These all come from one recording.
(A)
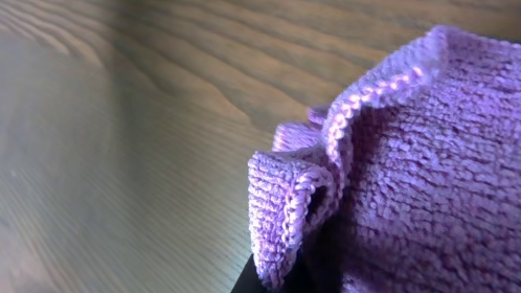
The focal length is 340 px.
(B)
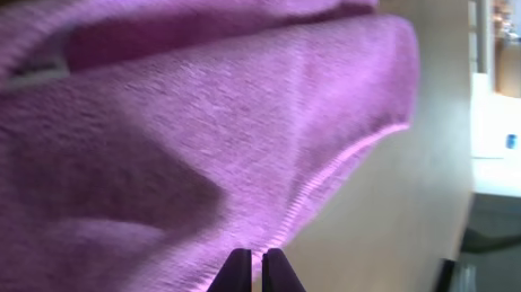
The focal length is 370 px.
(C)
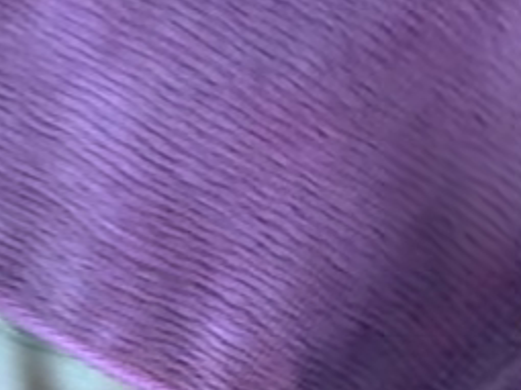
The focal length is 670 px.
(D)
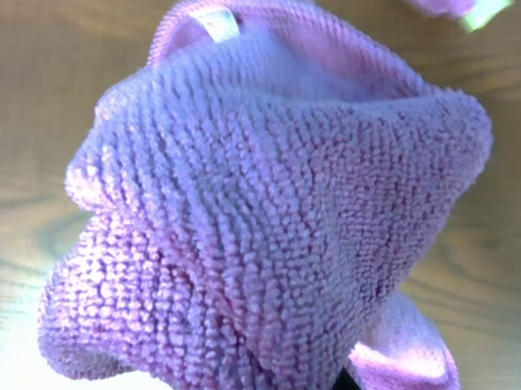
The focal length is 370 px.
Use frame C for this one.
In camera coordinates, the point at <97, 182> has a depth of 106 millimeters.
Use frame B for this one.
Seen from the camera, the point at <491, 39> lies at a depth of 1003 millimeters.
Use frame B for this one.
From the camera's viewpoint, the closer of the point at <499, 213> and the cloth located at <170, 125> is the cloth located at <170, 125>.
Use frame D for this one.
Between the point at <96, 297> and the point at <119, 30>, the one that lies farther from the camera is the point at <119, 30>.
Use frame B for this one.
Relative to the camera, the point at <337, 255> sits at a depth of 248 millimeters.
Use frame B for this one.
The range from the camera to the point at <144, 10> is 111 millimeters.
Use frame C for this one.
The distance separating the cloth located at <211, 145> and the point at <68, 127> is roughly 23 millimeters.
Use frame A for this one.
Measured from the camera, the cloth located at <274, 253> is 69 millimeters away.
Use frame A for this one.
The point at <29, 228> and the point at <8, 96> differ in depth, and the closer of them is the point at <29, 228>.
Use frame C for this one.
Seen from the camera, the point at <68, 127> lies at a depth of 105 millimeters.
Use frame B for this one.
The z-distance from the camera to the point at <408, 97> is 264 millimeters.
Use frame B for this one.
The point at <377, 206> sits 312 millimeters from the camera.
